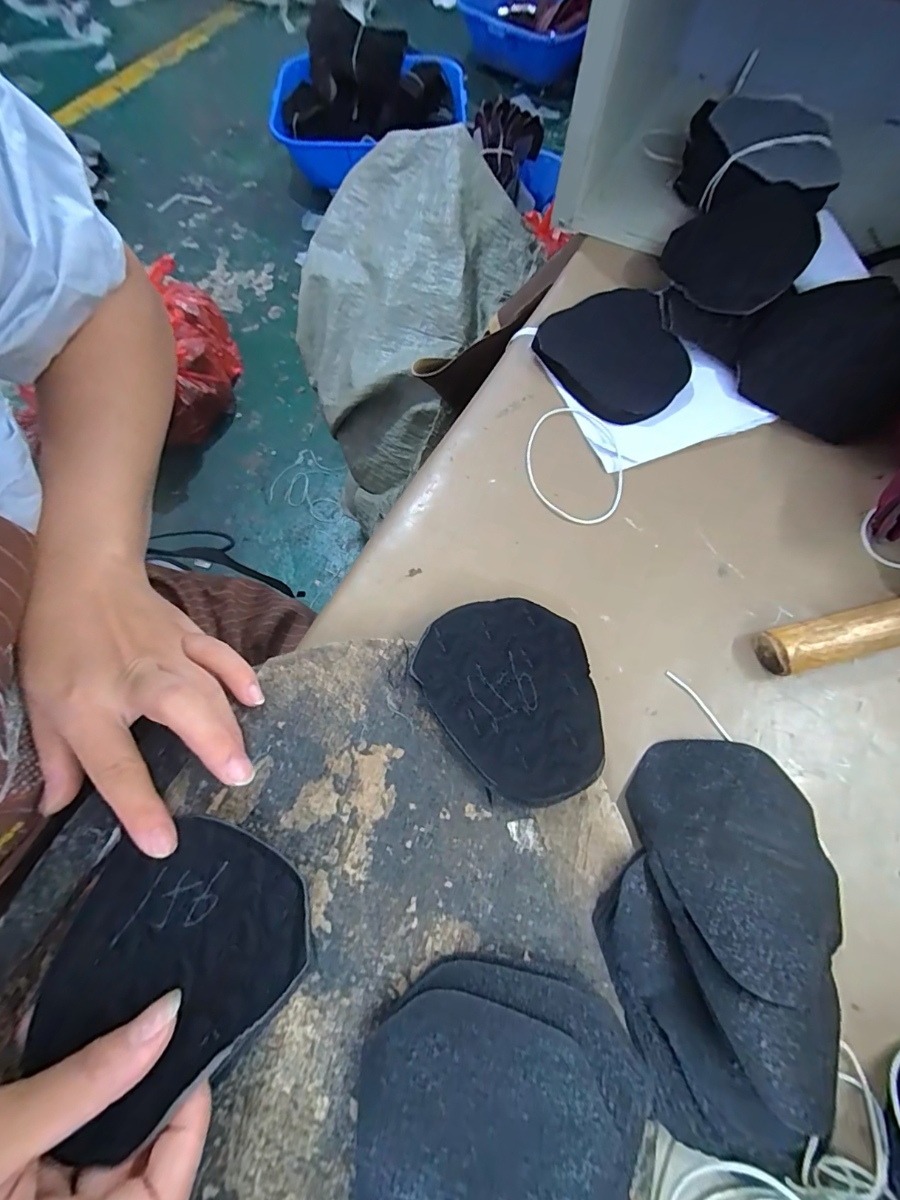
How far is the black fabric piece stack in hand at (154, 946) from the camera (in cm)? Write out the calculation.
Edges: (250, 834), (64, 1166)
Real size ≈ 15.9 cm
Apparent size = √((250 − 64)² + (1166 − 834)²) = 381 px
Focal length ≈ 470 px
Depth = focal length × real size ÷ apparent size = 470 × 15.9 ÷ 381 = 19.6 cm
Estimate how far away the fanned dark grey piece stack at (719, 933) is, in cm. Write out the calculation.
Edges: (721, 741), (710, 1156)
Real size ≈ 17.8 cm
Apparent size = √((721 − 710)² + (1156 − 741)²) = 415 px
Depth = focal length × real size ÷ apparent size = 470 × 17.8 ÷ 415 = 20.2 cm
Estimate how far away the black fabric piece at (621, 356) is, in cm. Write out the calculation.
Edges: (583, 300), (648, 419)
Real size ≈ 9.8 cm
Apparent size = √((648 − 583)² + (419 − 300)²) = 136 px
Depth = focal length × real size ÷ apparent size = 470 × 9.8 ÷ 136 = 33.9 cm
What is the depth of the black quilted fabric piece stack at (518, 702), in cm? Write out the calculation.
Edges: (519, 598), (521, 806)
Real size ≈ 10.8 cm
Apparent size = √((521 − 519)² + (806 − 598)²) = 208 px
Depth = focal length × real size ÷ apparent size = 470 × 10.8 ÷ 208 = 24.4 cm
